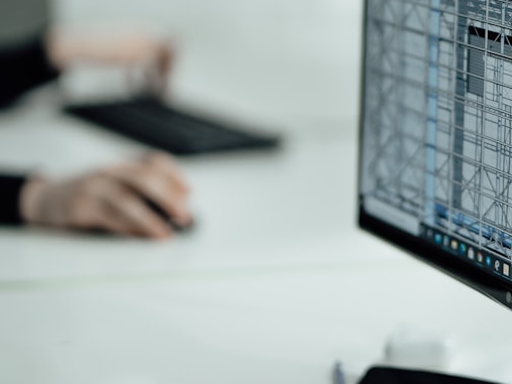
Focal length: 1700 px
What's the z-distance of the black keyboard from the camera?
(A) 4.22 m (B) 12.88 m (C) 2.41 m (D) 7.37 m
(C) 2.41 m

